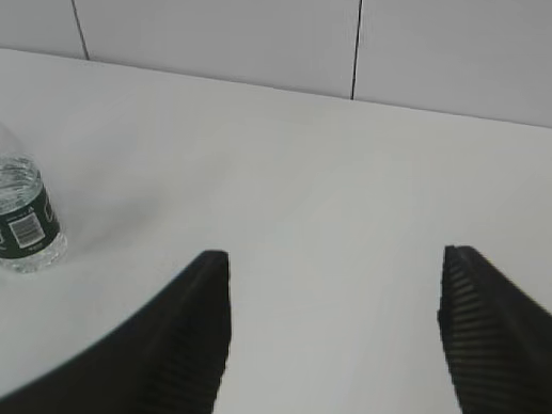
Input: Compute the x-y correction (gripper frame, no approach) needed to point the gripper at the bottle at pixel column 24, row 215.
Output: 25.8cm to the left / 13.6cm down.
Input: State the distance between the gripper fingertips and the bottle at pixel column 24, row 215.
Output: Roughly 41.6cm.
